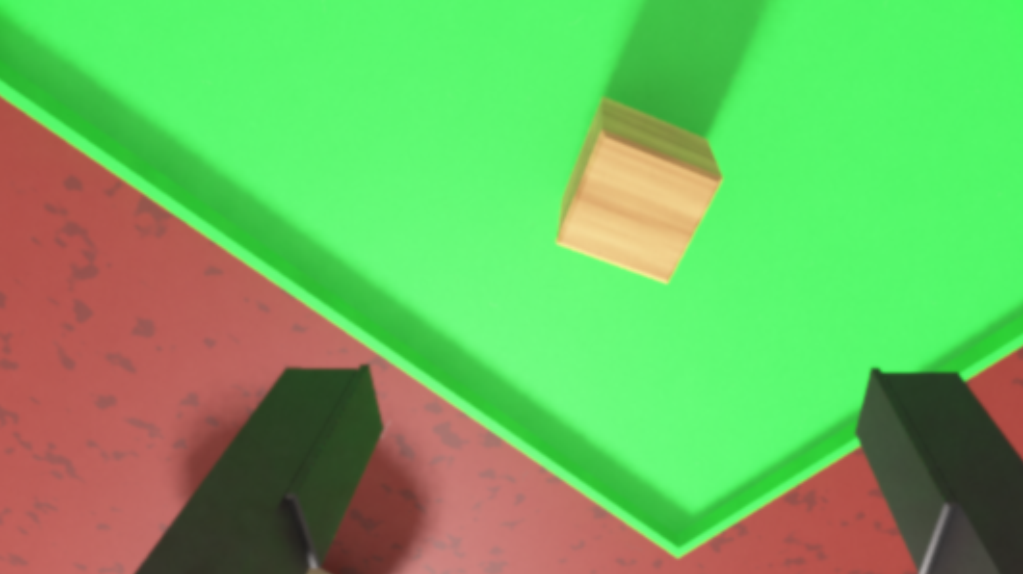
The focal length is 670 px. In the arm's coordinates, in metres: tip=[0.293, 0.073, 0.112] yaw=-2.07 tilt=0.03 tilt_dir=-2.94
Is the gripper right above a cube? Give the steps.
Cube: at (636, 191)
Spot straight below the gripper: (612, 217)
Error right in the image ≈ 0.006 m
Error up in the image ≈ 0.007 m
Image right, in the arm's axes = (cos(yaw), sin(yaw)) = (cos(-2.07), sin(-2.07)) = (-0.479, -0.878)
Image up, in the arm's axes = (-sin(yaw), cos(yaw)) = (0.878, -0.479)
Move = error right * image right + error up * image up = 0.006 * (-0.479, -0.878) + 0.007 * (0.878, -0.479) = (0.003, -0.009) m
Target = tip + move = (0.293, 0.073) + (0.003, -0.009) = (0.296, 0.064) m
Distance to move = sqrt(0.003^2 + (-0.009)^2) = 0.009 m
Lined up (within 0.02 m)? 0.009 < 0.02, so yes
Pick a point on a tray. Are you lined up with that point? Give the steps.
Tray: at (474, 70)
Spot straight below the gripper: (612, 217)
Error right in the image ≈ -0.038 m
Error up in the image ≈ 0.030 m
Image right, in the arm's axes = (cos(yaw), sin(yaw)) = (cos(-2.07), sin(-2.07)) = (-0.479, -0.878)
Image up, in the arm's axes = (-sin(yaw), cos(yaw)) = (0.878, -0.479)
Move = error right * image right + error up * image up = -0.038 * (-0.479, -0.878) + 0.030 * (0.878, -0.479) = (0.045, 0.019) m
Target = tip + move = (0.293, 0.073) + (0.045, 0.019) = (0.338, 0.092) m
Distance to move = sqrt(0.045^2 + 0.019^2) = 0.049 m
Lined up (within 0.02 m)? 0.049 >= 0.02, so no
